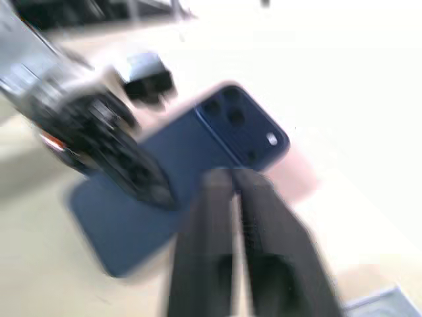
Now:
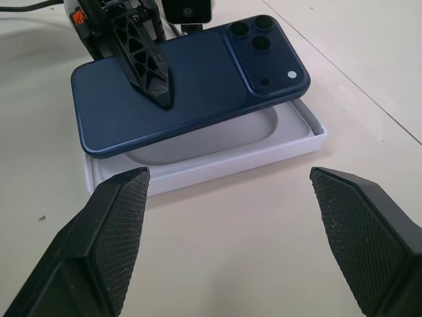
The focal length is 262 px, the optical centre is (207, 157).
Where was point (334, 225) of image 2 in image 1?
on the gripper
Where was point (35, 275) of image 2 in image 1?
on the gripper
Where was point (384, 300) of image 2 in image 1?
on the gripper
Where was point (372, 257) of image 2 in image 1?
on the gripper
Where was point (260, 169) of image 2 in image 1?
out of view
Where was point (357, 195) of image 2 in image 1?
on the gripper
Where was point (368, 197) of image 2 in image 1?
on the gripper
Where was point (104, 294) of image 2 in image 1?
on the gripper
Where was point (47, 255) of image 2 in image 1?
on the gripper
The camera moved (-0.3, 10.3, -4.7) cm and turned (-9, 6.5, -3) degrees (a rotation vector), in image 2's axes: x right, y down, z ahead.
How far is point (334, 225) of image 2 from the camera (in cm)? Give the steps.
Match in image 1: it moves with the camera, so can't triangulate
Estimated depth ≈ 8.4 cm
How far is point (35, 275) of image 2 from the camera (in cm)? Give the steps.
Match in image 1: it moves with the camera, so can't triangulate
Estimated depth ≈ 5.4 cm
